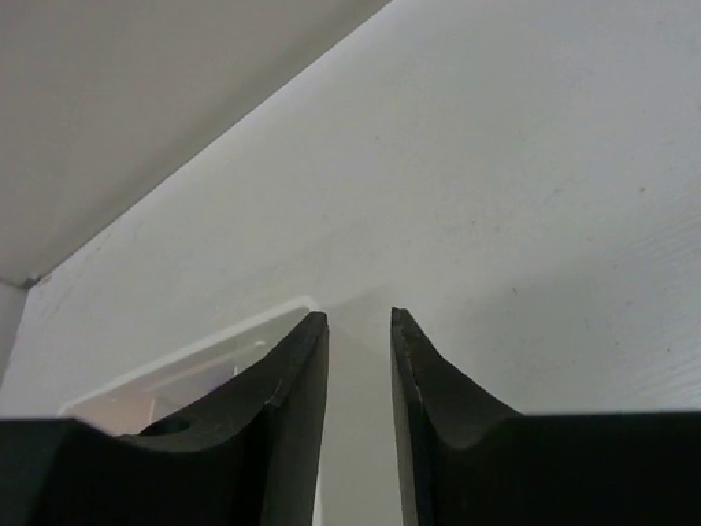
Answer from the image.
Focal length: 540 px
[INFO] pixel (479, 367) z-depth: 0.30 m
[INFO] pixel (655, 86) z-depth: 0.30 m
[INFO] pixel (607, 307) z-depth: 0.27 m
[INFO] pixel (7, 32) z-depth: 0.53 m
